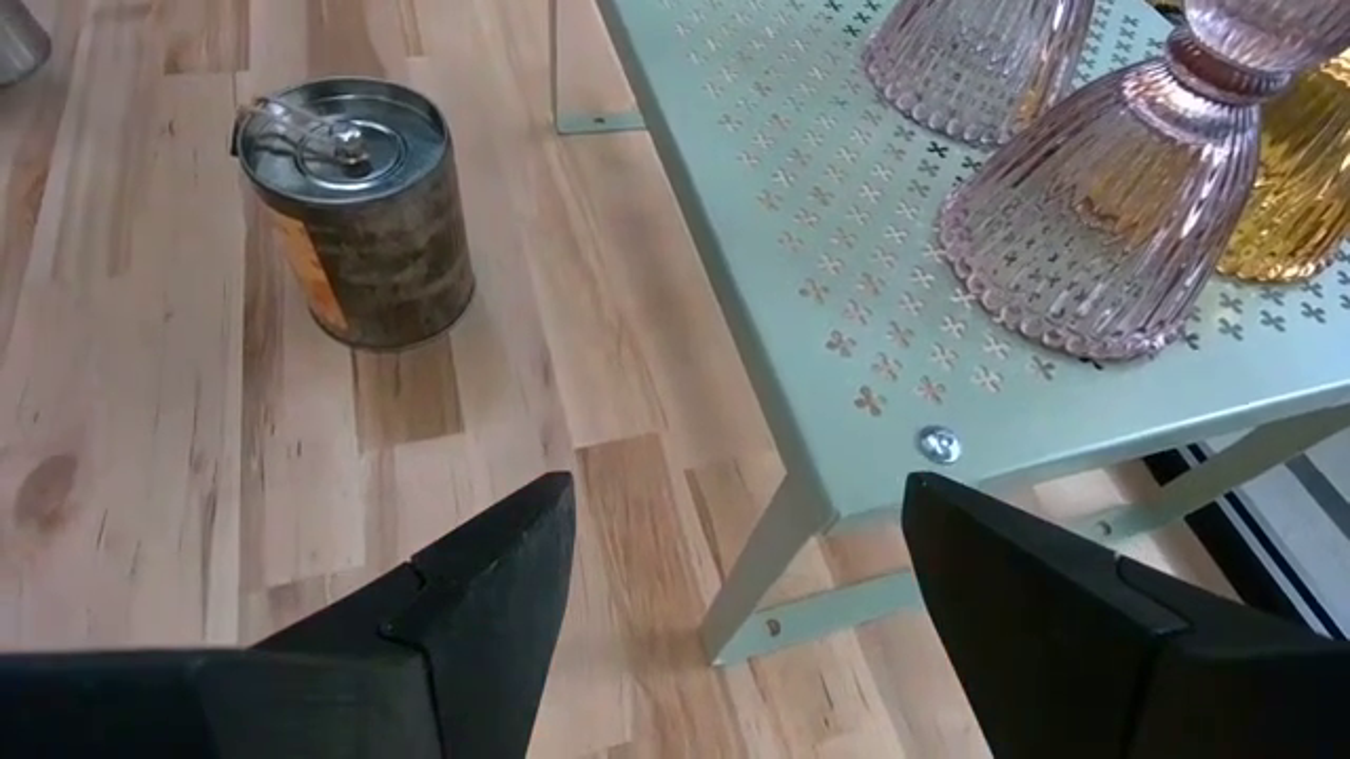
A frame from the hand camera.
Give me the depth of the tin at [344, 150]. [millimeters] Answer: ~256 mm
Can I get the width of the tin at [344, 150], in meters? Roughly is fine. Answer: ~0.07 m
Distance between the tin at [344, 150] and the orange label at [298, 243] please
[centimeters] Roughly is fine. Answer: ~4 cm
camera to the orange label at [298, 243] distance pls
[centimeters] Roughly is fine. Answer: ~26 cm
